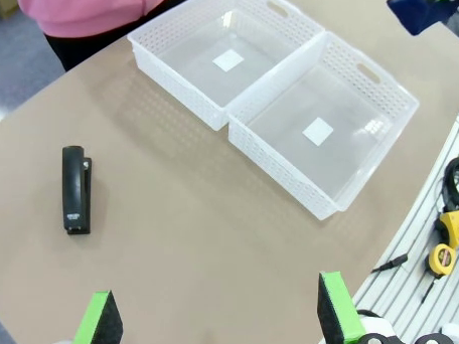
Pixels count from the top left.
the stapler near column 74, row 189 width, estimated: 4.0 centimeters.
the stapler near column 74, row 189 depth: 47.1 centimeters.
